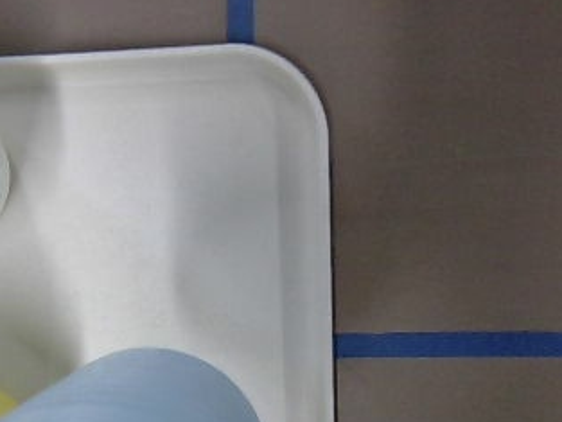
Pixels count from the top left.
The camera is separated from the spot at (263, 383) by 32 centimetres.
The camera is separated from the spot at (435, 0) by 31 centimetres.
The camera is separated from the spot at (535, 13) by 31 centimetres.
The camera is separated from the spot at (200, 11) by 31 centimetres.
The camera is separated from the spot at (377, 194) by 32 centimetres.
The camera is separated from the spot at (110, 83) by 31 centimetres.
